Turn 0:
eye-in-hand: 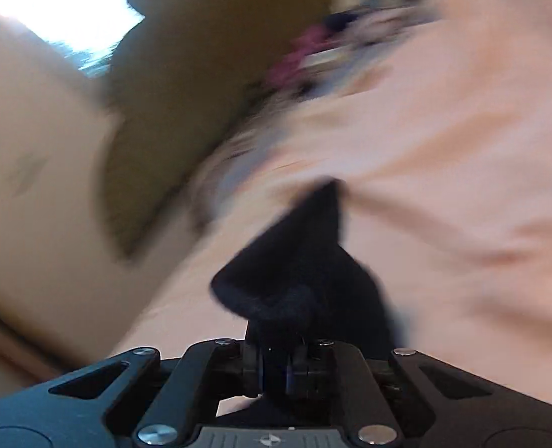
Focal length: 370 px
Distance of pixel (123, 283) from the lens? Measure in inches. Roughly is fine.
57 inches
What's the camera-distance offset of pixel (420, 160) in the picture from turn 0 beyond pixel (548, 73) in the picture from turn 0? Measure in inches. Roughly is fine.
3 inches
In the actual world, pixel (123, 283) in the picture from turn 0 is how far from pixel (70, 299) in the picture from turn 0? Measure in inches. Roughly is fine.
10 inches
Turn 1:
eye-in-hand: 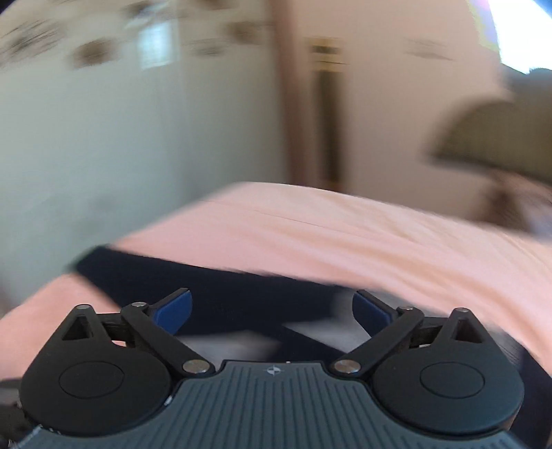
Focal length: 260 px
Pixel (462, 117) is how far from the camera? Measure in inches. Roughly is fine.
35 inches
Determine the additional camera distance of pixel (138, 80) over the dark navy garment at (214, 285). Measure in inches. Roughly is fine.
10 inches
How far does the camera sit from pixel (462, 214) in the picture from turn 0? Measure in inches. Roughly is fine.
9 inches
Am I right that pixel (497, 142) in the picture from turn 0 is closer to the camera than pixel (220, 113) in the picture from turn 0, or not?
Yes
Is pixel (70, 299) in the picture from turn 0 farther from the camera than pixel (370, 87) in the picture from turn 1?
Yes
